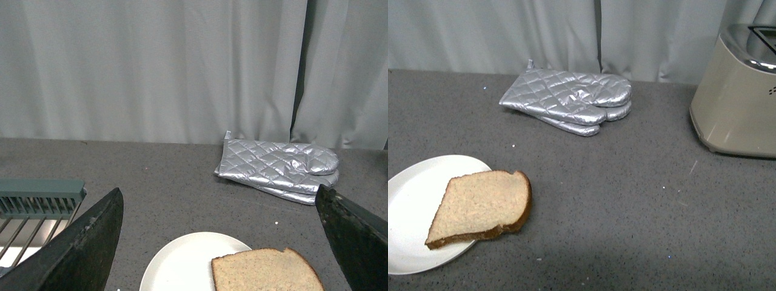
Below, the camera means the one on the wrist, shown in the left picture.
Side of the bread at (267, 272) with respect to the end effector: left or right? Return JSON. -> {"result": "right"}
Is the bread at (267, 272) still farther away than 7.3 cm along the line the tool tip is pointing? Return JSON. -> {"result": true}
